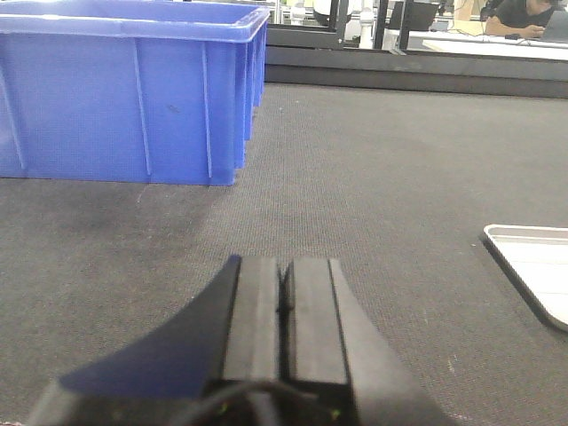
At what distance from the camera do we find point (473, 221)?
453mm

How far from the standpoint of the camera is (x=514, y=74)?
3.256ft

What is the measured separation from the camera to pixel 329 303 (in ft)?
0.297

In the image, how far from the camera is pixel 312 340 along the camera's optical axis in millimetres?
79

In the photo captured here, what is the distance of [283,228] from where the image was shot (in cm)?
41.6

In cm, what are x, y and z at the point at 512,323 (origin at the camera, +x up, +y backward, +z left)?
(-9.2, -31.2, -16.9)

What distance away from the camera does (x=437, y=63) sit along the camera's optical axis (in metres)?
0.990

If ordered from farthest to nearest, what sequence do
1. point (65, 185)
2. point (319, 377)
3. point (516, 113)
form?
point (516, 113), point (65, 185), point (319, 377)

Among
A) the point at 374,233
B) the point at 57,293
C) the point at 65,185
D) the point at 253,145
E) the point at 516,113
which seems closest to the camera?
the point at 57,293

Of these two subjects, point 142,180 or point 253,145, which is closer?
point 142,180

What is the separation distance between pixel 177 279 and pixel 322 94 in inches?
27.03

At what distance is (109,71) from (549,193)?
0.514 m

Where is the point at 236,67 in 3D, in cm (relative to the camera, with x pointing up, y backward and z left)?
(12.8, -44.2, 3.7)

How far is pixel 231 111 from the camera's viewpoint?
0.457 m

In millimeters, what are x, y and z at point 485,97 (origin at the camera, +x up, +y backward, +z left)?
(218, -999, -481)

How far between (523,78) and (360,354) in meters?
1.110

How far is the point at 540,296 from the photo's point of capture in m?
0.336

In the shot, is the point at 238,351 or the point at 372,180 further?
the point at 372,180

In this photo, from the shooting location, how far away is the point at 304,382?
69 mm

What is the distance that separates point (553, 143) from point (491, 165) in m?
0.190

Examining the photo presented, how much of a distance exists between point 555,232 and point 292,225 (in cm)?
25.5

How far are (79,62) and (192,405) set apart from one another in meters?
0.438

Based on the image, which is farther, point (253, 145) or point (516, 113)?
point (516, 113)
